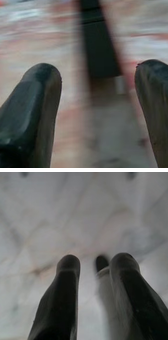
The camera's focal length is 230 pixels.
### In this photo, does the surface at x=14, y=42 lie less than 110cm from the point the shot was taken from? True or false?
True

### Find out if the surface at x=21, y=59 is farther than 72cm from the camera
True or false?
False

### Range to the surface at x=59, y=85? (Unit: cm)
About 9.5cm

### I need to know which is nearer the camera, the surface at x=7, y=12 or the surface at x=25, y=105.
The surface at x=25, y=105

